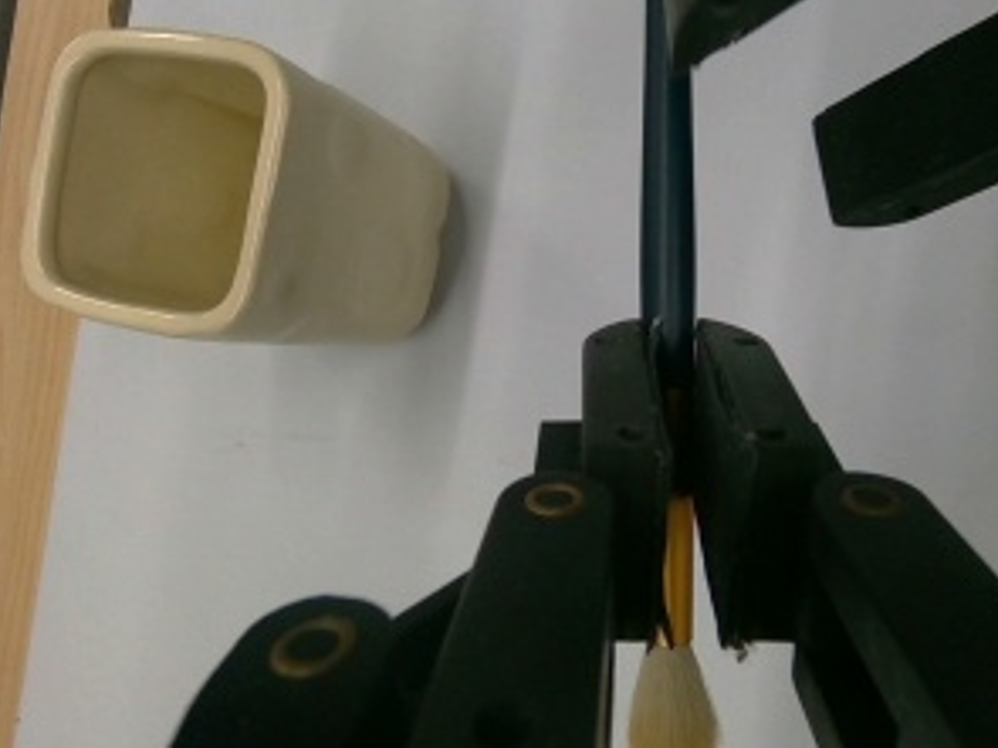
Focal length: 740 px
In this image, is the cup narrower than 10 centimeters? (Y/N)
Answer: Y
